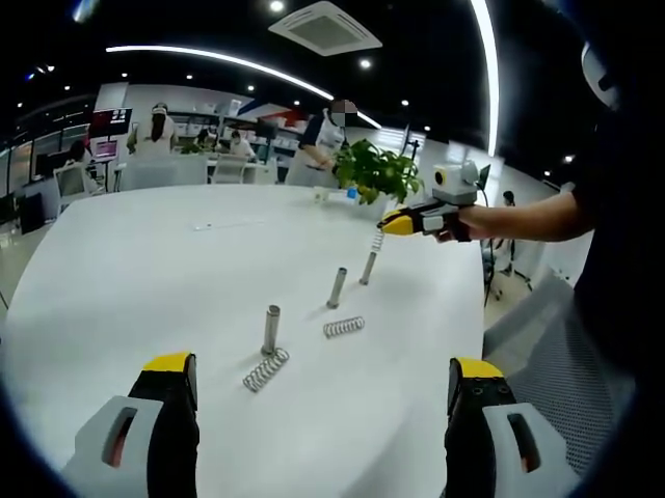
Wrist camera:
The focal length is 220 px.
Estimate depth: the point at (293, 174).
1.554 m
Estimate depth: the point at (222, 305).
0.245 m
Estimate depth: the point at (398, 369).
0.212 m
Estimate depth: the point at (424, 249).
0.691 m
